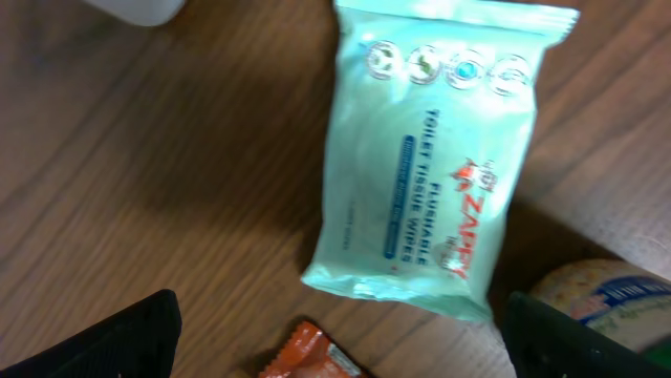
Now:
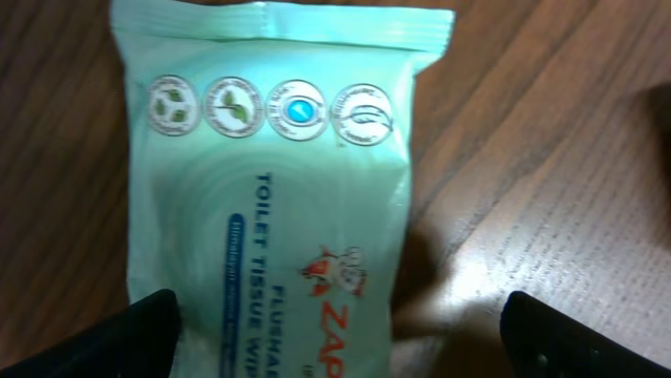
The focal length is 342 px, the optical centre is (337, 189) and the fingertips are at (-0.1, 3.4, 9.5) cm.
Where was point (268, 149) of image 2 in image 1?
[440, 94]
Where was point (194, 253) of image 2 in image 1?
[376, 159]
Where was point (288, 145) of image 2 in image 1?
[454, 92]
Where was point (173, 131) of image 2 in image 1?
[382, 76]
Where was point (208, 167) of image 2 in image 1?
[397, 102]
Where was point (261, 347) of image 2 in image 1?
[418, 224]
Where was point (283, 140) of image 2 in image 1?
[451, 88]
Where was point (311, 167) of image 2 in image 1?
[466, 108]
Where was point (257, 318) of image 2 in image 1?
[418, 204]
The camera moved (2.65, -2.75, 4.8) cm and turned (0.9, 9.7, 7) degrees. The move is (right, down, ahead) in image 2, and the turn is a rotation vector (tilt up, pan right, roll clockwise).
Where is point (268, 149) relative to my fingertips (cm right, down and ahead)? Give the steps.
Match in image 1: (440, 94)
Lens distortion: small
With the camera's turn undone = (440, 94) rotated by (-0.9, -9.7, -7) degrees = (368, 95)
Shift in x = 368 - 268 = 100 px
Pixels from centre = 368 - 337 = 31 px
Depth = (focal length × move right - pixels from centre × move ahead) / shift = (342 × 2.65 - 31 × 4.8) / 100 = (906.3 - 148.8) / 100 = 757.5 / 100 = 7.6 cm
Right of the camera = (x - centre x) × depth / focal length = (268 - 337) × 7.6 / 342 = -1.5 cm
Down from the camera = (y - centre y) × depth / focal length = (149 - 189) × 7.6 / 342 = -0.9 cm
Offset = (right, down, depth) - fingertips = (-1.5, -0.9, 7.6) - (-0.1, 3.4, 9.5) = (-1.4, -4.3, -1.9) cm
Between the fingers? no
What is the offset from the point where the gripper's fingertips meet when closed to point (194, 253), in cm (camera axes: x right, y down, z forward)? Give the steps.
Match in image 1: (376, 159)
Lens distortion: small
With the camera's turn undone = (376, 159) rotated by (-0.9, -9.7, -7) degrees = (314, 164)
Shift in x = 314 - 194 = 120 px
Pixels from centre = 314 - 337 = -23 px
Depth = (focal length × move right - pixels from centre × move ahead) / shift = (342 × 2.65 - (-23) × 4.8) / 120 = (906.3 - (-110.4)) / 120 = 1016.7 / 120 = 8.5 cm
Right of the camera = (x - centre x) × depth / focal length = (194 - 337) × 8.5 / 342 = -3.6 cm
Down from the camera = (y - centre y) × depth / focal length = (253 - 189) × 8.5 / 342 = 1.6 cm
Offset = (right, down, depth) - fingertips = (-3.6, 1.6, 8.5) - (-0.1, 3.4, 9.5) = (-3.5, -1.8, -1.0) cm
Between the fingers? no
